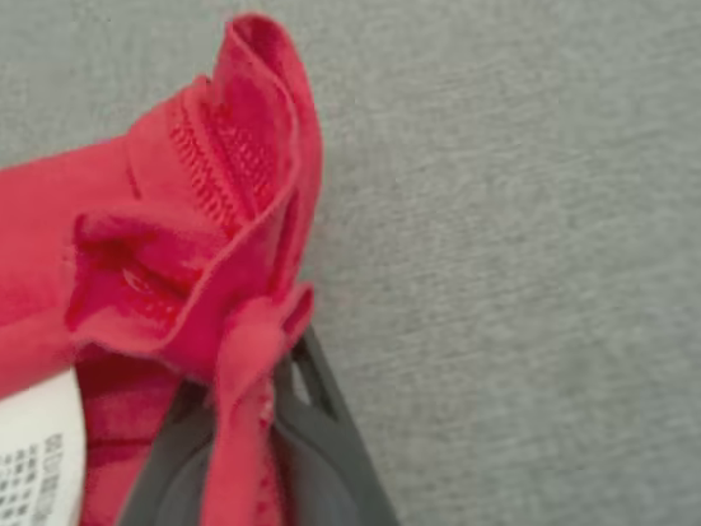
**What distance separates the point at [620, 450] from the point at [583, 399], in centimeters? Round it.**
1 cm

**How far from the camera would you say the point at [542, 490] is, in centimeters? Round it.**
11 cm

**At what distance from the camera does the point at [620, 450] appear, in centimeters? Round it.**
11 cm

